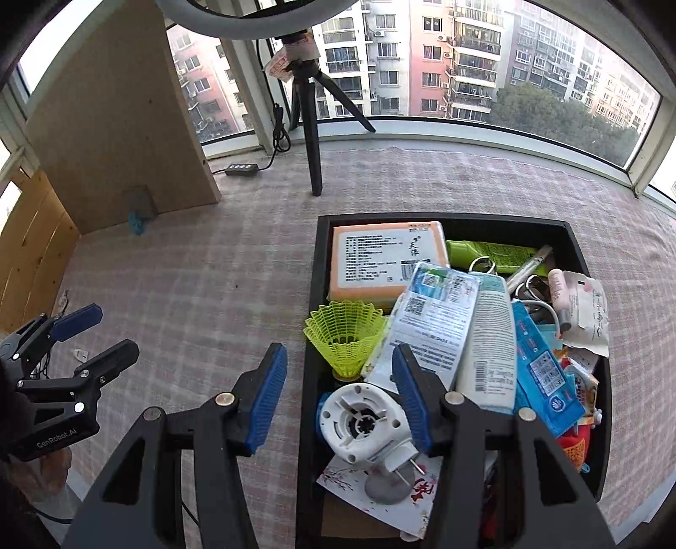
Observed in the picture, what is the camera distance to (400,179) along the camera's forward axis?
13.49 inches

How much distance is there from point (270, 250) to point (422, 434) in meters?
0.284

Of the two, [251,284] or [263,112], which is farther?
[263,112]

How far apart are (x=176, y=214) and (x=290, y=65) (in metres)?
0.311

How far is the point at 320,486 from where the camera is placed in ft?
0.556

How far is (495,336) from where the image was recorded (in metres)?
0.155

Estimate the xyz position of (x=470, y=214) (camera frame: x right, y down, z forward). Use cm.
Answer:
(14.0, -7.1, 24.7)

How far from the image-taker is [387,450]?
0.439 ft

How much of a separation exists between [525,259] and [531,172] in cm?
21.2

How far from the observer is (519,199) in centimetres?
30.5

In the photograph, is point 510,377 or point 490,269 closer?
point 510,377

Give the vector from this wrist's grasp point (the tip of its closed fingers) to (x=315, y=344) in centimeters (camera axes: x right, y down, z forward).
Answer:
(-1.9, 1.1, 6.3)

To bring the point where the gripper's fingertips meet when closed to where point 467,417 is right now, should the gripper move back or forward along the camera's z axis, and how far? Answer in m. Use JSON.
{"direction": "back", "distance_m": 0.065}

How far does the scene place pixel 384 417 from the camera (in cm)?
14.3

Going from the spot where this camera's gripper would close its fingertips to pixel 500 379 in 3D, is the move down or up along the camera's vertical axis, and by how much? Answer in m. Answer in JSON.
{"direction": "down", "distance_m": 0.027}

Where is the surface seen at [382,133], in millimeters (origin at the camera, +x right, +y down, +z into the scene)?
(72, -247, 381)

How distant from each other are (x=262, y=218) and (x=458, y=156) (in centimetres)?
32.0

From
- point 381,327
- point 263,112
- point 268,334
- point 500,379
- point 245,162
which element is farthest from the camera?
point 245,162

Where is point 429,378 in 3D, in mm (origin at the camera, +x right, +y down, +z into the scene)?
(33, 35, 86)

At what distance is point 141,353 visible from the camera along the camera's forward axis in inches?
10.72

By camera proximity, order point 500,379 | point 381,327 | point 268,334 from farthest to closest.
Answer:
point 268,334
point 381,327
point 500,379

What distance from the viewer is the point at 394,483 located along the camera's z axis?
5.72 inches

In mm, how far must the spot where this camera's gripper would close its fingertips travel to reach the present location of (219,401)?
70

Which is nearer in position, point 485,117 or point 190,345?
point 190,345

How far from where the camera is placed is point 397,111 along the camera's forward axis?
373mm

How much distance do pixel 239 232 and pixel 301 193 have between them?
10.3cm

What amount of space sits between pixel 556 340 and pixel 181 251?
1.559 ft
